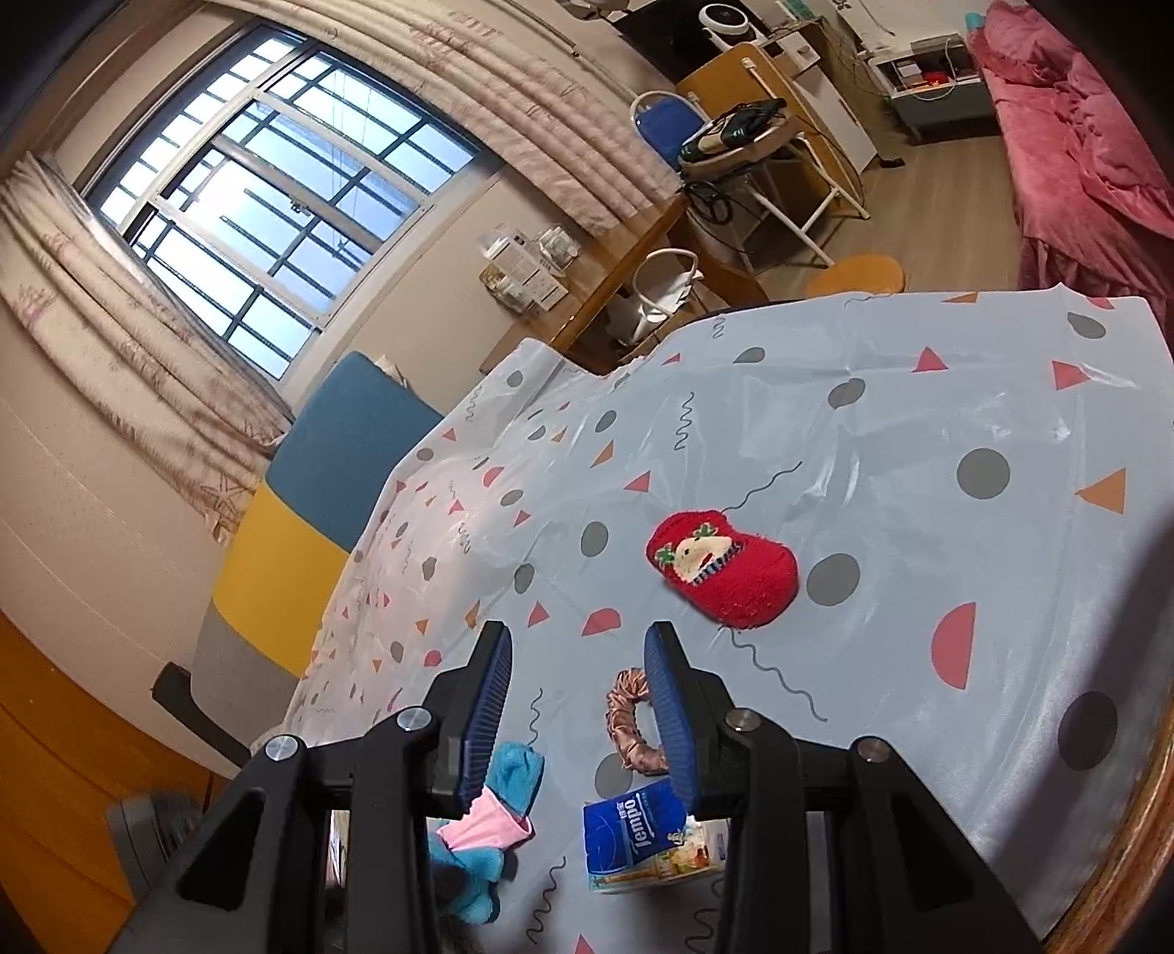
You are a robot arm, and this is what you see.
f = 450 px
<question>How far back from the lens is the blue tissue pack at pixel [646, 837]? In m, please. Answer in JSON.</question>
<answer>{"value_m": 0.171}</answer>
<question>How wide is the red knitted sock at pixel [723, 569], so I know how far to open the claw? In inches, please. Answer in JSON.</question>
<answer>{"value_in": 2.0}</answer>
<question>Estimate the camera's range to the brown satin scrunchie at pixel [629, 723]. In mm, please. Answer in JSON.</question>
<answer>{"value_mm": 244}</answer>
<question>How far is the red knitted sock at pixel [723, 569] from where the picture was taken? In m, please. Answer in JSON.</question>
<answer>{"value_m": 0.240}</answer>
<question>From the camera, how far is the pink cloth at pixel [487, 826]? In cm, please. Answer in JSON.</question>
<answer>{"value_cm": 24.7}</answer>
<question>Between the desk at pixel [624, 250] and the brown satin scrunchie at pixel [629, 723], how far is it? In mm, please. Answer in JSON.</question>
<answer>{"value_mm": 895}</answer>
